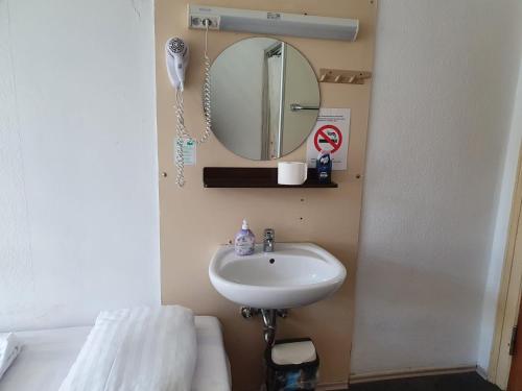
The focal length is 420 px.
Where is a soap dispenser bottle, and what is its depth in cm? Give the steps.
Position in the image: (244, 241)
Edges: (243, 254), (245, 220)
Apparent size = √((245 - 243)² + (254 - 220)²) = 34 px
Physical size ≈ 15.8 cm
Depth = focal length × physical size / apparent size = 420 × 15.8 / 34 = 195.2 cm
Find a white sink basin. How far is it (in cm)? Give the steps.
Position in the image: (277, 275)
Edges: (210, 276), (346, 274)
Apparent size = √((346 - 210)² + (276 - 274)²) = 136 px
Physical size ≈ 62.0 cm
Depth = focal length × physical size / apparent size = 420 × 62.0 / 136 = 191.5 cm
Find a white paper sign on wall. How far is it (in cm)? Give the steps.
Position in the image: (330, 137)
Edges: (314, 166), (336, 108)
Apparent size = √((336 - 314)² + (166 - 108)²) = 62 px
Physical size ≈ 29.6 cm
Depth = focal length × physical size / apparent size = 420 × 29.6 / 62 = 200.5 cm
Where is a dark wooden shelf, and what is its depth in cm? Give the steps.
Position in the image: (253, 177)
Edges: (203, 175), (336, 184)
Apparent size = √((336 - 203)² + (184 - 175)²) = 133 px
Physical size ≈ 62.5 cm
Depth = focal length × physical size / apparent size = 420 × 62.5 / 133 = 197.4 cm
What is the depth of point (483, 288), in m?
2.34
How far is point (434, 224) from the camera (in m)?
2.22
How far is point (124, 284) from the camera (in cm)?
198.9
